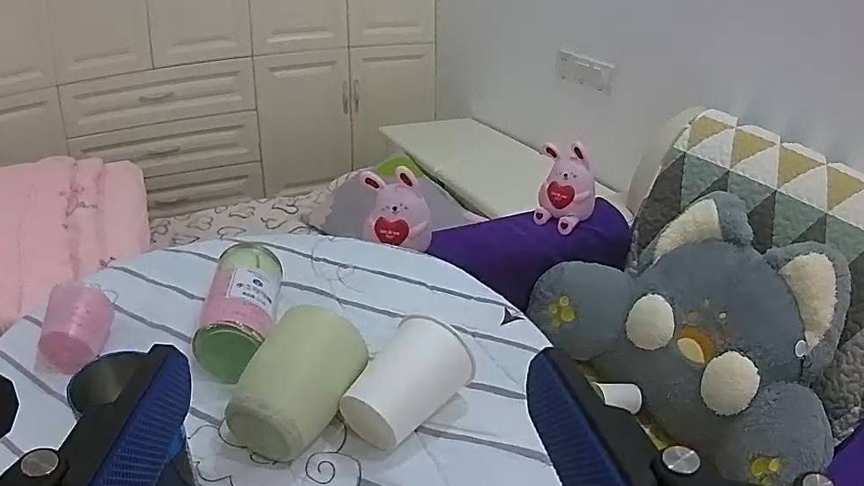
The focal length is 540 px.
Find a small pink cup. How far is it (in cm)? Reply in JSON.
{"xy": [72, 333], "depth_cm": 41.9}
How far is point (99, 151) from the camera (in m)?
1.966
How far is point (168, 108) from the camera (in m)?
2.002
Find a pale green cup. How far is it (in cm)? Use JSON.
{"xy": [298, 379], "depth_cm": 35.7}
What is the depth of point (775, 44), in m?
0.806
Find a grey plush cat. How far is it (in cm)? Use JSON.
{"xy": [696, 358], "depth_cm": 66.7}
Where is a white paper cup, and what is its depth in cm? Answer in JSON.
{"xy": [408, 389], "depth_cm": 35.7}
